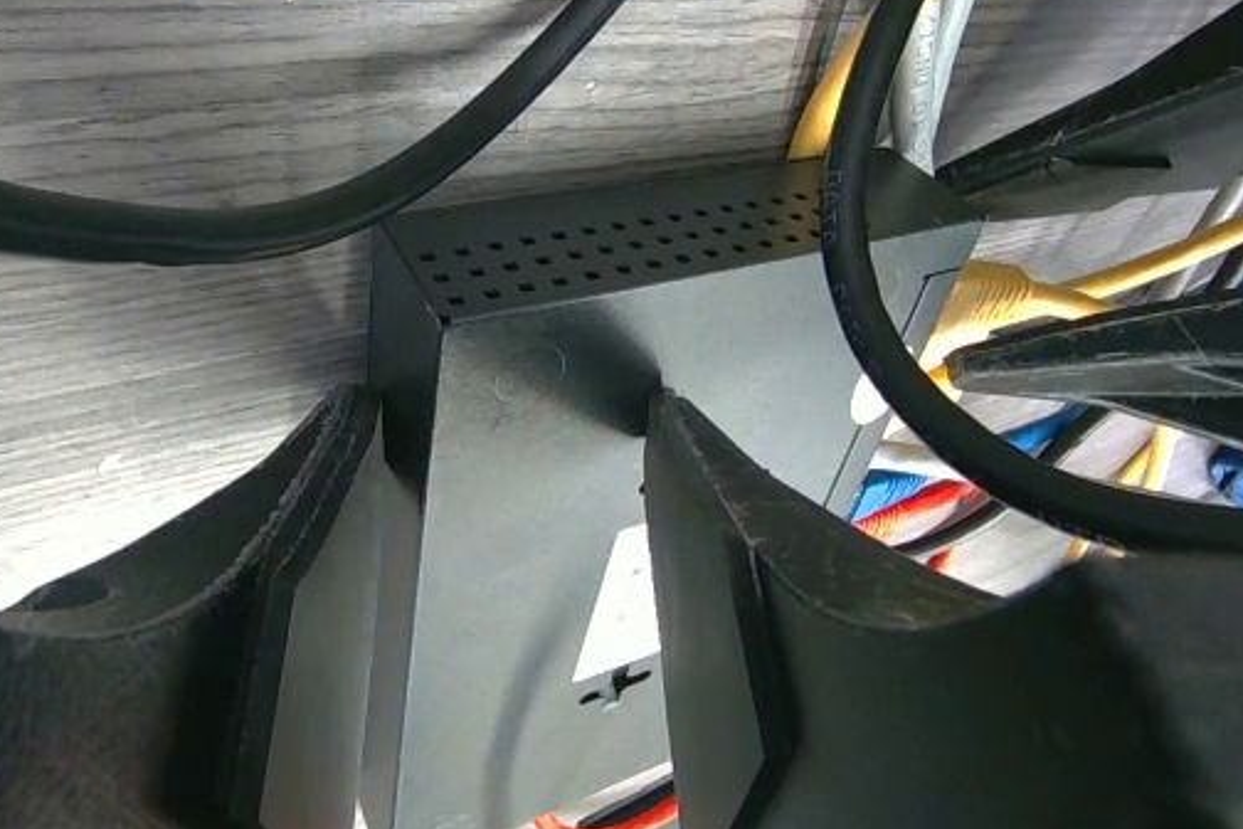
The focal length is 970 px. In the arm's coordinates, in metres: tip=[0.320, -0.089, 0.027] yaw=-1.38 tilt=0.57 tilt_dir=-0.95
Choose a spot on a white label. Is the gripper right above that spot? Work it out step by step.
White label: at (620, 637)
Going straight down, the gripper lands at: (515, 405)
Gap right in the picture ~ 0.018 m
Gap up in the picture ~ -0.061 m
Picture right, in the arm's axes = (cos(yaw), sin(yaw)) = (cos(-1.38), sin(-1.38)) = (0.190, -0.982)
Picture up, in the arm's axes = (-sin(yaw), cos(yaw)) = (0.982, 0.190)
Move = gap right * picture right + gap up * picture up = 0.018 * (0.190, -0.982) + (-0.061) * (0.982, 0.190) = (-0.056, -0.029) m
Target = tip + move = (0.320, -0.089) + (-0.056, -0.029) = (0.264, -0.118) m
Length of the move = sqrt((-0.056)**2 + (-0.029)**2) = 0.063 m
Lined up (within 0.02 m)? 0.063 >= 0.02, so no
